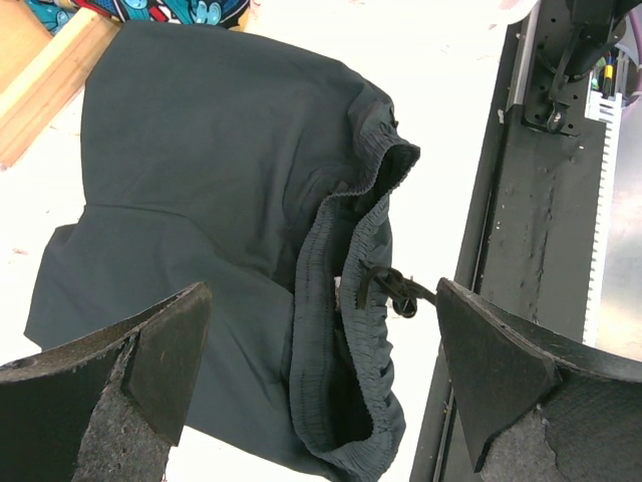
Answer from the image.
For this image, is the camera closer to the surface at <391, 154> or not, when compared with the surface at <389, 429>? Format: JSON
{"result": false}

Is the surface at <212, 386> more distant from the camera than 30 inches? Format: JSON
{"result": false}

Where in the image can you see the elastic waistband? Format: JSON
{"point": [345, 301]}

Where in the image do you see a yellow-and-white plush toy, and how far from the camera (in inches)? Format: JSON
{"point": null, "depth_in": null}

